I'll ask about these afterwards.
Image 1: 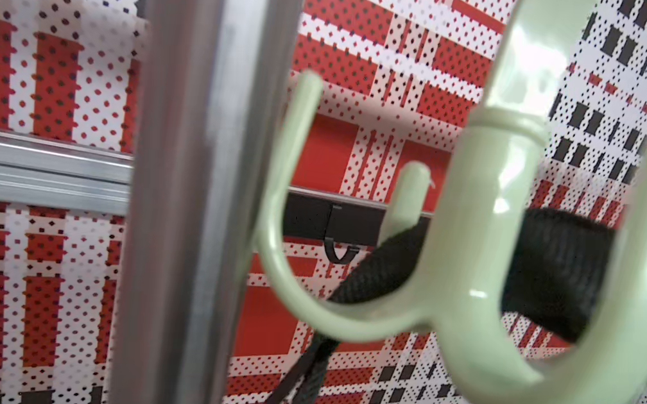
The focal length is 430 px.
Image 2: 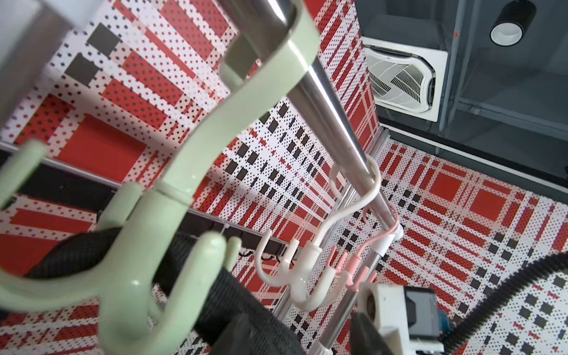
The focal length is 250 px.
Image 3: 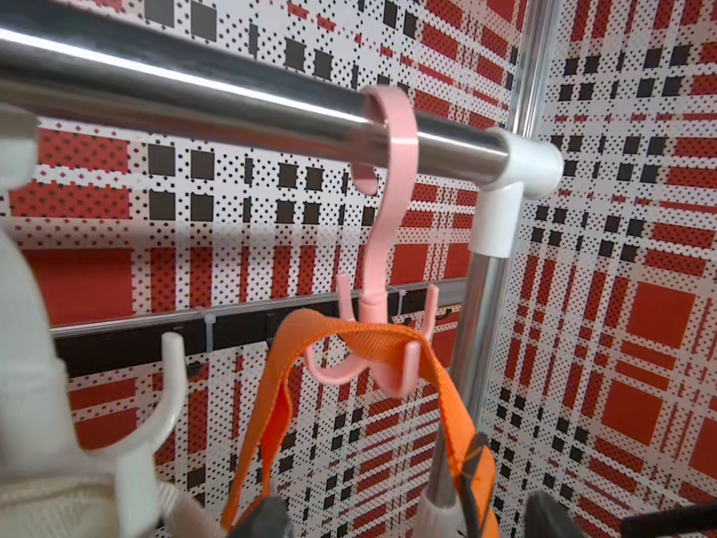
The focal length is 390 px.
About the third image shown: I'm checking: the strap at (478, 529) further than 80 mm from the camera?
Yes
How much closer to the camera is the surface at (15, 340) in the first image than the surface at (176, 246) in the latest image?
67 mm
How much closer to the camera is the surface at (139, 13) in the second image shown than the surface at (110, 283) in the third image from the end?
45 mm
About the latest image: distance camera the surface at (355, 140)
About 133 mm
